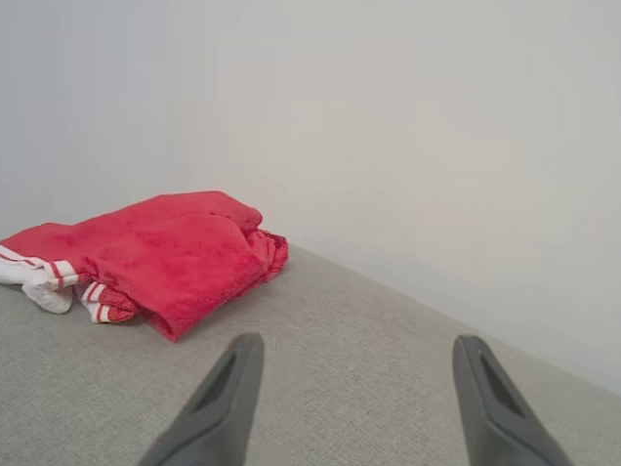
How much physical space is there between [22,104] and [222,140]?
0.385 meters

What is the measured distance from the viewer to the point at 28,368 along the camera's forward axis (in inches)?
13.14

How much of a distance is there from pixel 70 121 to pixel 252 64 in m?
0.434

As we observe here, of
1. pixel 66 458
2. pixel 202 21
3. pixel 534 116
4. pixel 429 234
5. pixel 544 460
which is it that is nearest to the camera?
pixel 544 460

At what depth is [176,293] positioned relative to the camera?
1.198 feet

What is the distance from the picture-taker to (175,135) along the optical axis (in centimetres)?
95.3

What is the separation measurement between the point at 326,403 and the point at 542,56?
45.1 cm

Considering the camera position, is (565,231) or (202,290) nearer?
(202,290)

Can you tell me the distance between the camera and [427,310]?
46.3cm

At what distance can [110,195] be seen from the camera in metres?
1.110

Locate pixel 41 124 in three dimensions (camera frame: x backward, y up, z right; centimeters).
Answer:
(-97.8, 20.8, -51.9)

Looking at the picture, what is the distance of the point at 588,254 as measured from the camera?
54.9cm

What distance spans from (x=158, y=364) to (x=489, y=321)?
472mm

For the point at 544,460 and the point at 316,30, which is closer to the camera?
the point at 544,460

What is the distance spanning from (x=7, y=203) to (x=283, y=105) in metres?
0.601

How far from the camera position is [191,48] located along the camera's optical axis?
88.3cm

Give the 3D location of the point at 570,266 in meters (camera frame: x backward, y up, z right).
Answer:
(-0.565, -0.041, 0.320)

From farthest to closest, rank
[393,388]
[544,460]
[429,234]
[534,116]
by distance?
[429,234], [534,116], [393,388], [544,460]

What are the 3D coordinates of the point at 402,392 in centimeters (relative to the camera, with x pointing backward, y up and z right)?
(-33.0, -11.3, 6.5)

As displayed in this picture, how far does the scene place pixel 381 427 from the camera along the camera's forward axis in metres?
0.294

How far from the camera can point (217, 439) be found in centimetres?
7.8

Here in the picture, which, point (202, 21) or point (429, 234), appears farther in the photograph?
point (202, 21)

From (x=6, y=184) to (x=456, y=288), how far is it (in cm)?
86.6
